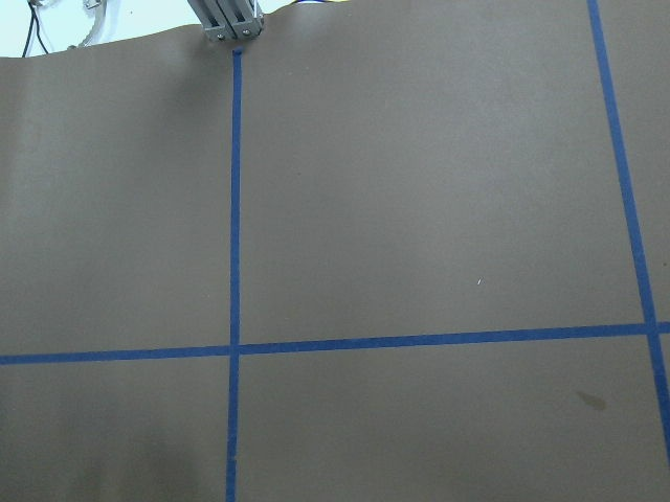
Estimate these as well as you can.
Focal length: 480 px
The camera sees the spot at [447, 415] at a depth of 44.6 centimeters.
The camera sees the spot at [162, 432] at a depth of 49.3 centimeters.
The camera sees the spot at [200, 133] at a depth of 56.8 centimeters.
The camera sees the spot at [157, 484] at a depth of 48.1 centimeters.
The camera sees the spot at [190, 67] at a depth of 59.3 centimeters.
The camera sees the spot at [97, 99] at a depth of 60.9 centimeters.
The distance between the lens and the spot at [465, 97] is 51.6 centimeters.
